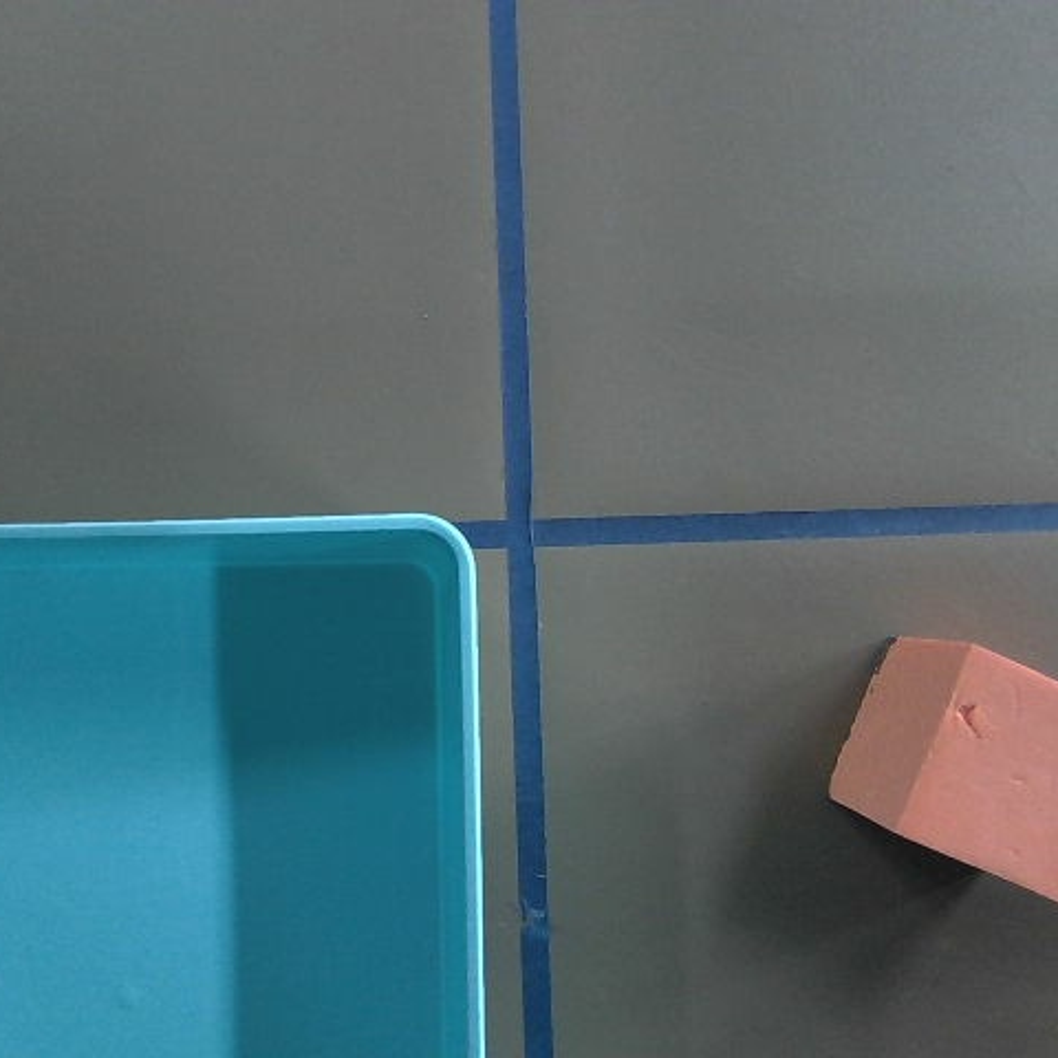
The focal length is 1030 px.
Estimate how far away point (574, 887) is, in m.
0.362
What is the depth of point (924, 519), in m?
0.366
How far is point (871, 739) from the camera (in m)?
0.344
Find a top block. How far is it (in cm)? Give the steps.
Position in the image: (988, 761)
Endpoints: (956, 856), (1035, 672)
Span in pixels = √((1035 − 956)² + (856 − 672)²) = 200 px
True span ≈ 5.9 cm
Depth = focal length × true span / span in pixels = 1030 × 5.9 / 200 = 30.4 cm
